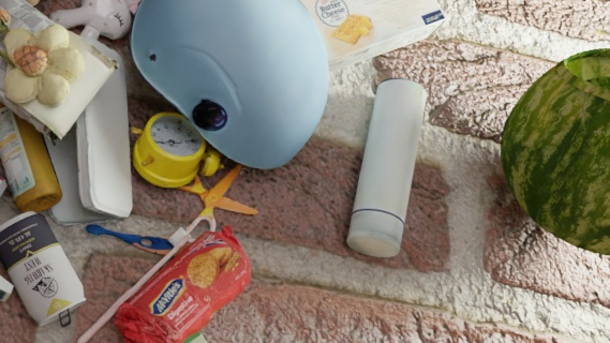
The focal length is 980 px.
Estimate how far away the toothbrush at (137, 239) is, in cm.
114.6
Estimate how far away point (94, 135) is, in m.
1.105
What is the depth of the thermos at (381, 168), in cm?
124.8
